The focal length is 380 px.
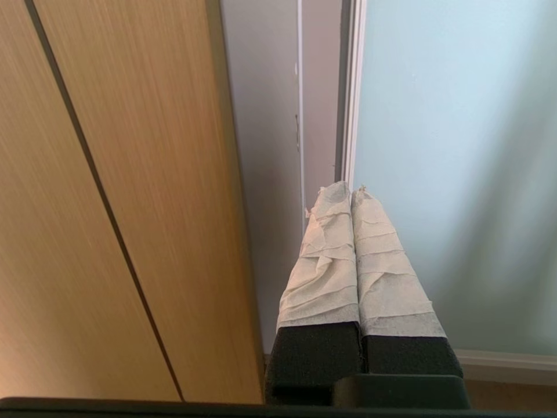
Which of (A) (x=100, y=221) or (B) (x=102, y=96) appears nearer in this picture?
(B) (x=102, y=96)

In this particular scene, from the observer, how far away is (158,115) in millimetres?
408

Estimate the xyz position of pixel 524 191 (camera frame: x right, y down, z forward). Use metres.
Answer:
(0.369, -0.026, 0.535)

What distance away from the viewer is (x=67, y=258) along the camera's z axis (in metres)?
0.558

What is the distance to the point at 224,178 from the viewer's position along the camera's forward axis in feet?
1.463

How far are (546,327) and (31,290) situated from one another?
3.019ft

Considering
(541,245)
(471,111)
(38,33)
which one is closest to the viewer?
(38,33)

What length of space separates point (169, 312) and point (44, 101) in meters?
0.340

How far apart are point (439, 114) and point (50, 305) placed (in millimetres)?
648

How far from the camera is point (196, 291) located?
570 mm

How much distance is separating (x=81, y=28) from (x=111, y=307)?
0.413 metres

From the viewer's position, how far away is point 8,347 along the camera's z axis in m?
0.704

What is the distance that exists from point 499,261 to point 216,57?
55.6cm

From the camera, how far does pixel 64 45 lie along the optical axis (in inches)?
14.81

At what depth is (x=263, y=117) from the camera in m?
0.510

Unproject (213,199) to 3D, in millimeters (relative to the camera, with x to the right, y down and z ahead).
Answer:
(-76, -12, 466)

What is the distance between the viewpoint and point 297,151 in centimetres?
53.5

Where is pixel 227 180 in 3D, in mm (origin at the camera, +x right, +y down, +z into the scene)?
(-57, -33, 448)

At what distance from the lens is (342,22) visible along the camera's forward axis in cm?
44.4

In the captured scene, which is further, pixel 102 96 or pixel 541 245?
pixel 541 245

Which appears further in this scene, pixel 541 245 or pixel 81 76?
pixel 541 245

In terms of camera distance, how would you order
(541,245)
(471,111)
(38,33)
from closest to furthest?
1. (38,33)
2. (471,111)
3. (541,245)

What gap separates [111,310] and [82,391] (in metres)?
0.276
